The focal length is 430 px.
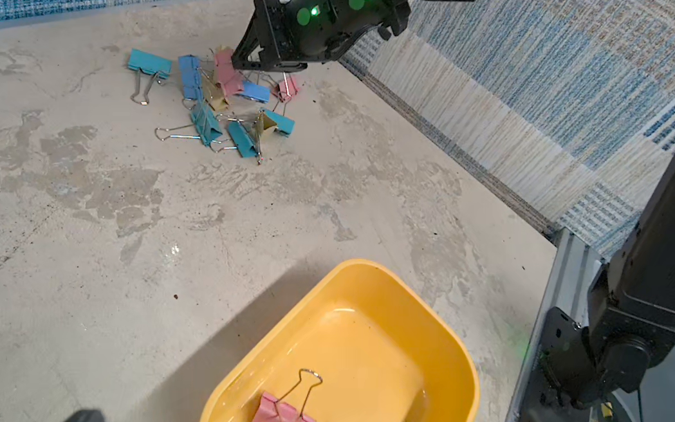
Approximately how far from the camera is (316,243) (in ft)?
1.649

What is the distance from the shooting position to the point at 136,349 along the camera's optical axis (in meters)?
0.350

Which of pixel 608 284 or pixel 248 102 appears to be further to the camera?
pixel 248 102

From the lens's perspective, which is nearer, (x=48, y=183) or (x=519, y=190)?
(x=48, y=183)

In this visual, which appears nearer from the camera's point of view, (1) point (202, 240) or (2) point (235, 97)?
(1) point (202, 240)

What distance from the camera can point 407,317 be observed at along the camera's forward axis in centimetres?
43.9

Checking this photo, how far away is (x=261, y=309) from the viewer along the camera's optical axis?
1.384 ft

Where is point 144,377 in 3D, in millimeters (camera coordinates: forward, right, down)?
(341, -153, 122)

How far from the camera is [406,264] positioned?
0.547 metres

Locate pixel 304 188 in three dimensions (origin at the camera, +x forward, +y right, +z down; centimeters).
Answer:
(55.1, -4.5, -2.9)

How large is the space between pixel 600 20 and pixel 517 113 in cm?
16.6

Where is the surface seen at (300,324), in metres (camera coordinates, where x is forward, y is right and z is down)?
(0.390, -0.035, 0.094)

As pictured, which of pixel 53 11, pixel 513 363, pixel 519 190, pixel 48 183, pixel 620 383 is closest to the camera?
pixel 48 183

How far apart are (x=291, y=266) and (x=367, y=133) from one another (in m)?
0.294

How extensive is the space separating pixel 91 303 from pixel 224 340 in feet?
0.373

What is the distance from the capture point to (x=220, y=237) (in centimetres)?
44.9

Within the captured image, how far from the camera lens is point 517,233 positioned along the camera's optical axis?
69.2 cm

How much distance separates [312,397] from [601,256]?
591 mm

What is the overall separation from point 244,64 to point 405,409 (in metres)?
0.373

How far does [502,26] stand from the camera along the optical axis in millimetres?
676

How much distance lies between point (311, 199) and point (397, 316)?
177 mm

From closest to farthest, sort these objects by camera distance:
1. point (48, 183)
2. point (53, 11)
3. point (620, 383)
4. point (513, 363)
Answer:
point (48, 183) < point (620, 383) < point (513, 363) < point (53, 11)

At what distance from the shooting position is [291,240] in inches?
19.26
